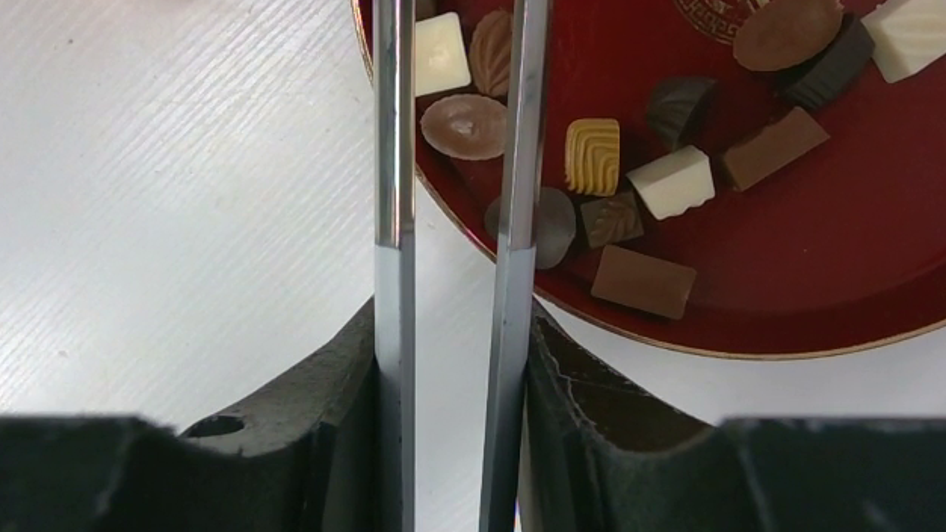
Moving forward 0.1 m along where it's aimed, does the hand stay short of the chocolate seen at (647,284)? No.
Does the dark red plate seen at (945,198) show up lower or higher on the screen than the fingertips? Higher.
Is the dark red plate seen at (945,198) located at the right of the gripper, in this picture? Yes.
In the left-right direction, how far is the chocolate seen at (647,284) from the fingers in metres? Right 0.074 m.
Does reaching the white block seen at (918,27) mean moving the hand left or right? Right.
